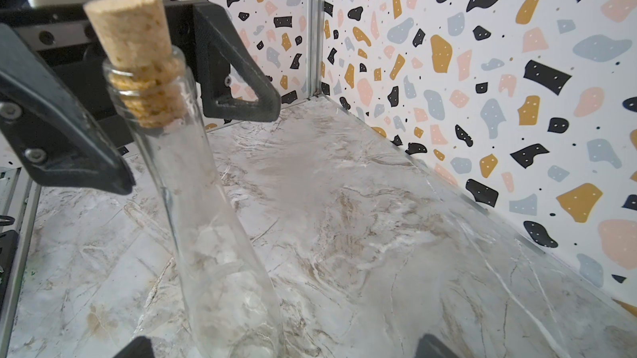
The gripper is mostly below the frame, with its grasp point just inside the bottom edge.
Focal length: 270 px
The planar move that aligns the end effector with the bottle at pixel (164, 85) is 4 cm to the left and 8 cm up.
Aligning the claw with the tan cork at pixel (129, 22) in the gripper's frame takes 5 cm to the left and 10 cm up.
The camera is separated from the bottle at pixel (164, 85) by 9 cm.
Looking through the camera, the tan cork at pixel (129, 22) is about 8 cm away.
